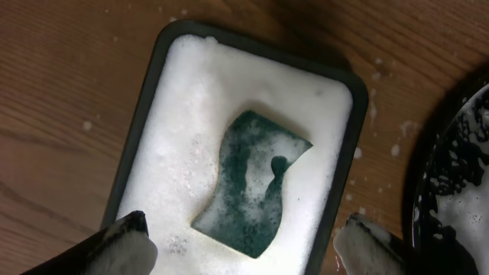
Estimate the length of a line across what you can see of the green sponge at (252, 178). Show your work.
Real size ~ 11.4 cm
Edges: (225, 245), (275, 123)
Size in pixels = sqrt((275 - 225)**2 + (245 - 123)**2) = 132 px
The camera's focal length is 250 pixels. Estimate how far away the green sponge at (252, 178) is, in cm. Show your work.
Depth = focal length * real size / size in pixels = 250 * 11.4 / 132 = 21.6 cm
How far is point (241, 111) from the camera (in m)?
0.224
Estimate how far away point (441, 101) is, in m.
0.261
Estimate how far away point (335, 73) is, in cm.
22.5
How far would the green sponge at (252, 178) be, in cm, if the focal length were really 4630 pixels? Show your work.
Depth = focal length * real size / size in pixels = 4630 * 11.4 / 132 = 399.9 cm
